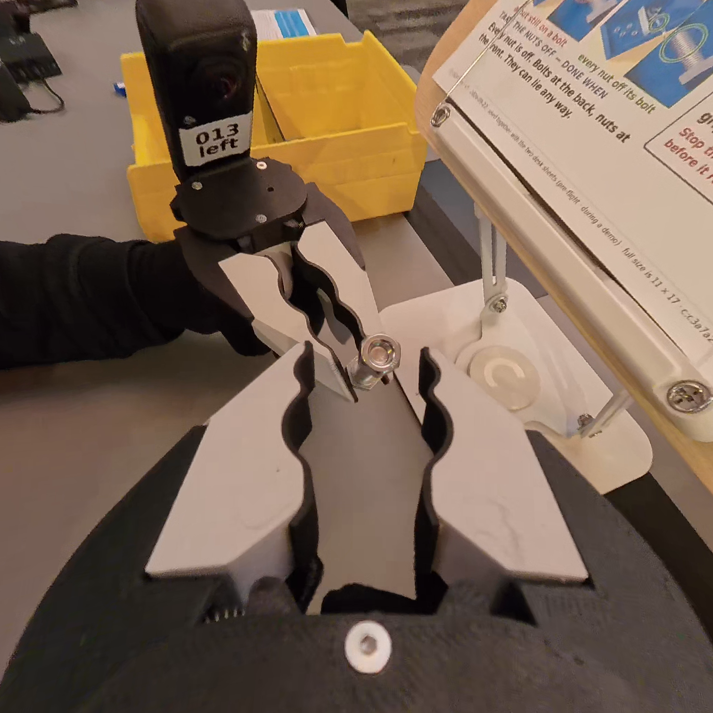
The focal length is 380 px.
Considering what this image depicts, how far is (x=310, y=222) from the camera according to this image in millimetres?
229

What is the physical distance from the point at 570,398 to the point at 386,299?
7.59 inches

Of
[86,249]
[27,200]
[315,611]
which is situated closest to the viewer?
[315,611]

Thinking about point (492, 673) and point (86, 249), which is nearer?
point (492, 673)

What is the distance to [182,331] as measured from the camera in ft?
1.078

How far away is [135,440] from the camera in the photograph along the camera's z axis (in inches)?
11.88

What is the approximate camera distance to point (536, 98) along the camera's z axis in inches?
8.08

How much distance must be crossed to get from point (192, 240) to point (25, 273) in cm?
16.7

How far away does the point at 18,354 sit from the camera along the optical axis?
31.0cm

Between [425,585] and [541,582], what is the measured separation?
0.219 meters

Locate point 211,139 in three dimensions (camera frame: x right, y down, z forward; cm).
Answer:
(-7.6, -11.4, 21.5)

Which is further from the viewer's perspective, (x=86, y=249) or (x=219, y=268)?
(x=86, y=249)

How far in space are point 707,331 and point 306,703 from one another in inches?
6.69

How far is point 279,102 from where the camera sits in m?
0.505

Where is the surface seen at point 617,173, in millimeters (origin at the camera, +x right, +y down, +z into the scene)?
(115, -79, 170)

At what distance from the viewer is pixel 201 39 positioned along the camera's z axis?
16.3 centimetres

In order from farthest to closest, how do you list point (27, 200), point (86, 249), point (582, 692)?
point (27, 200) > point (86, 249) > point (582, 692)

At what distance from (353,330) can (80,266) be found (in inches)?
8.67

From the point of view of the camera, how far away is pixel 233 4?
0.167 metres

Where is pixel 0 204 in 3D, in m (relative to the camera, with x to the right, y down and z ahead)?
(-0.411, -0.172, 0.471)

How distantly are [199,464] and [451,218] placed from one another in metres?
0.446

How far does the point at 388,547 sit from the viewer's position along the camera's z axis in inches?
10.09

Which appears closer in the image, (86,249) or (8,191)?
(86,249)
